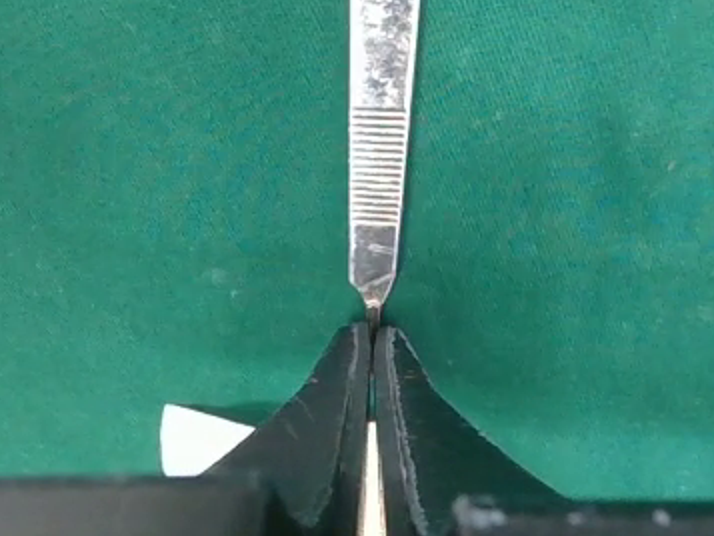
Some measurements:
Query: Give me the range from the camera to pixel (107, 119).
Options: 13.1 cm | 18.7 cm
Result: 13.1 cm
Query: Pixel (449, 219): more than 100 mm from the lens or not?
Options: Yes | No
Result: Yes
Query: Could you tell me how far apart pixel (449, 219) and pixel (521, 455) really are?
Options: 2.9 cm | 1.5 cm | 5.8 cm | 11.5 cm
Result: 5.8 cm
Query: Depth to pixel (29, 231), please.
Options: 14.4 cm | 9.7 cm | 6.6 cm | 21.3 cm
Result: 14.4 cm
